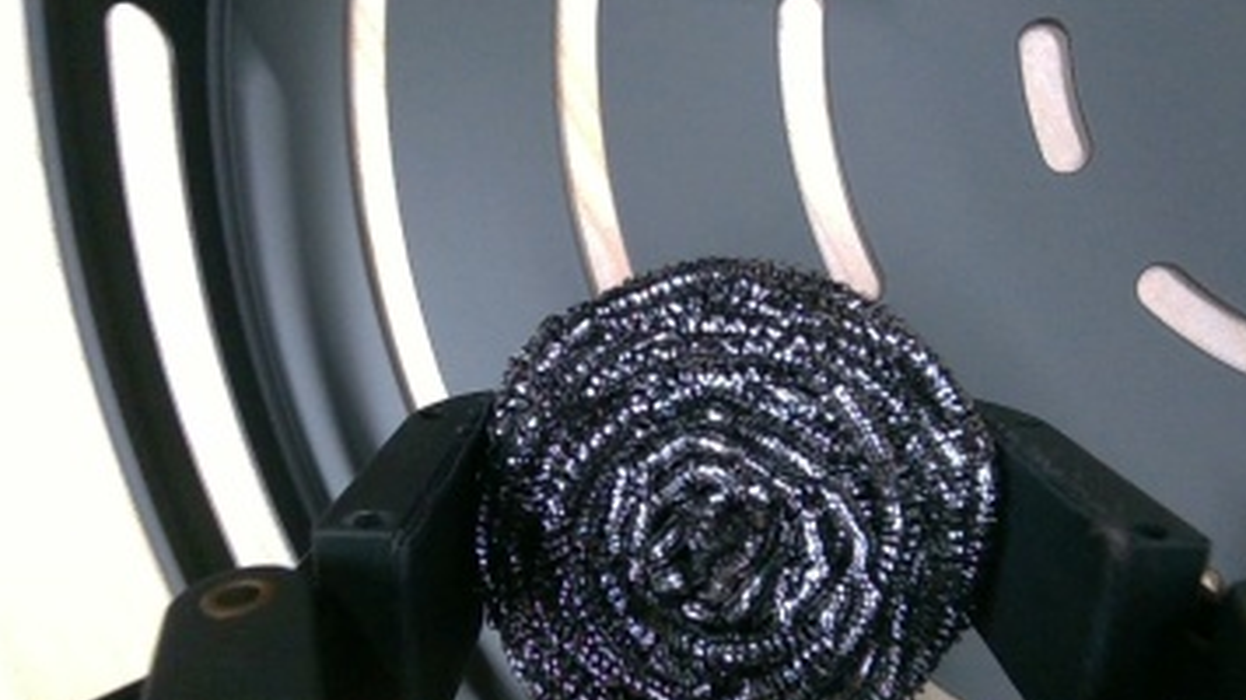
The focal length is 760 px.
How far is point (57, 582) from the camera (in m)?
0.16
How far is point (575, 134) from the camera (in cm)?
13.9
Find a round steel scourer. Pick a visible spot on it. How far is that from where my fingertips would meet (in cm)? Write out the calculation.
Where the fingertips would meet: at (703, 432), depth: about 11.2 cm
Round steel scourer: at (740, 519), depth: about 7.0 cm
Ahead = object depth - fingertip depth = 7.0 - 11.2 = -4.2 cm
Right of the fingertips: about 0.0 cm
Down from the fingertips: about 0.6 cm
Distance = sqrt(ahead^2 + right^2 + down^2) = sqrt((-4.2)^2 + 0.0^2 + 0.6^2) = 4.2 cm
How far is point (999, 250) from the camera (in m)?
0.13
